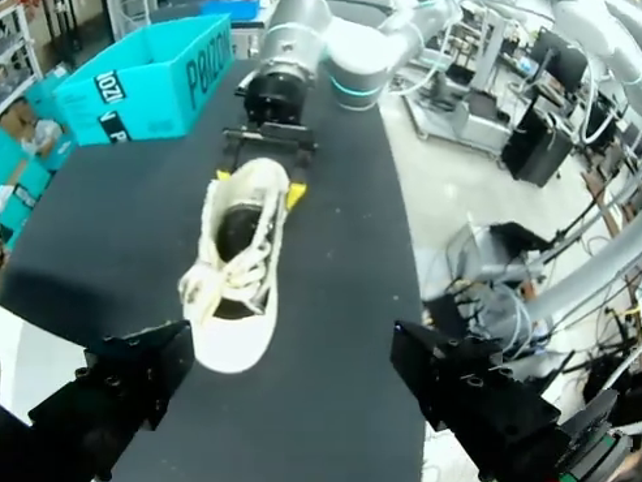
**Question:** distance camera pixel (403, 424)
Answer in centimetres. No need to be exact. Number only.
**Answer:** 25

**Question:** I want to know how far pixel (515, 115) is from the camera. Answer in centimetres. No need to be exact. Number only.
**Answer:** 175

**Question:** From the camera's point of view, is pixel (110, 63) more than 20 centimetres away?
**Answer:** Yes.

**Question:** How distant is pixel (403, 424) from pixel (300, 130)? Answer in centimetres. No need to be exact. Number only.
**Answer:** 38

**Question:** Where along the depth axis is pixel (291, 269), counting from the camera? Answer in centimetres. No need to be exact. Number only.
**Answer:** 33

